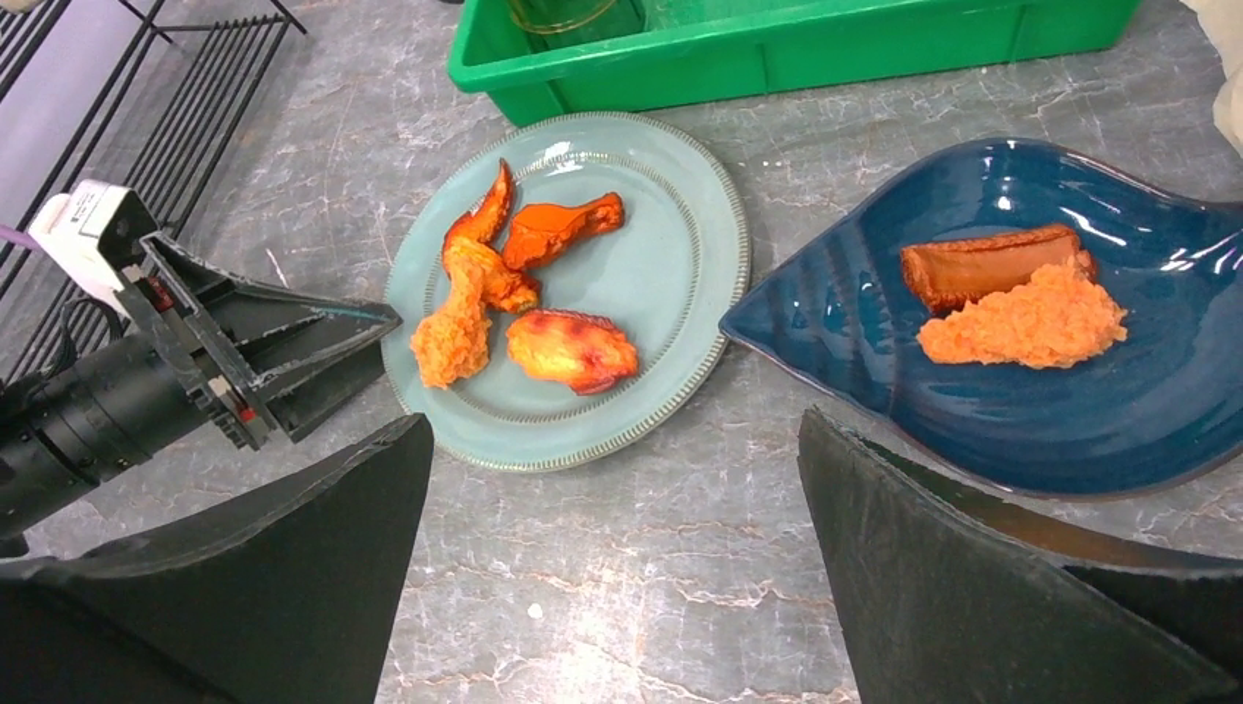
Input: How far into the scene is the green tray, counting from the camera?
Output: 33.5 centimetres.
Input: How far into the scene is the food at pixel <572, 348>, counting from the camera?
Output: 32.0 centimetres.
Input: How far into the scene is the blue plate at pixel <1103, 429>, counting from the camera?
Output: 24.0 centimetres.
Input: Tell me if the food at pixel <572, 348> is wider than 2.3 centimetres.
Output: Yes.
